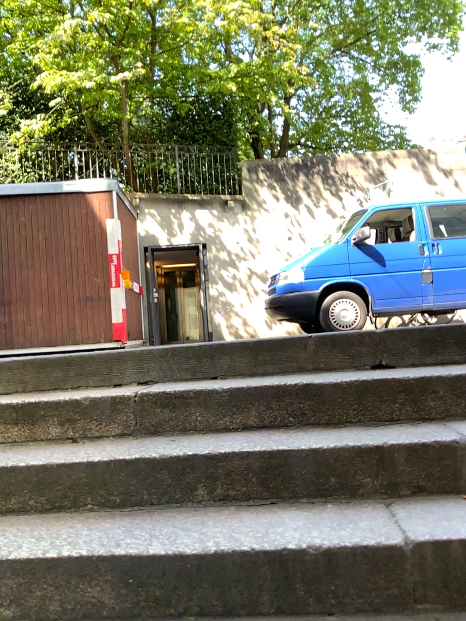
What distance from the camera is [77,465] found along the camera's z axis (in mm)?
1656

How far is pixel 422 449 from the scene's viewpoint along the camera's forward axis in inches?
61.4

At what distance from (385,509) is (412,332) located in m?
0.96

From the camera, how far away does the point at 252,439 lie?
1723 millimetres

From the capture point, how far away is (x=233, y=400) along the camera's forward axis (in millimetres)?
1916

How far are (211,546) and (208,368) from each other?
3.26 ft

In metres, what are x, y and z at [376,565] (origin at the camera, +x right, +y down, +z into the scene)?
(0.34, 0.62, 1.25)

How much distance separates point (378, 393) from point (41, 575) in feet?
4.00

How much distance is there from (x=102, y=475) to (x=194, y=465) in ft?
0.98

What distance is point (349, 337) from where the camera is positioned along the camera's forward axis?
2213 mm

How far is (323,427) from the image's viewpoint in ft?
6.08

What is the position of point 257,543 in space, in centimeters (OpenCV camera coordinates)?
(6, 59, 130)

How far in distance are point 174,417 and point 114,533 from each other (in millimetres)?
555

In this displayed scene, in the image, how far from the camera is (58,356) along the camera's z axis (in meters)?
2.37

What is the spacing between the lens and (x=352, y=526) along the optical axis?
4.43 feet

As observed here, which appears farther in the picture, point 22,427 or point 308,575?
point 22,427

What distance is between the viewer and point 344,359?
7.15 feet

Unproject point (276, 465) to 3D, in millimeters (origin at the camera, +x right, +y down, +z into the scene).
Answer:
(132, 484, 1588)

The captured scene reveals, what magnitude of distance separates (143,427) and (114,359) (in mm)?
480
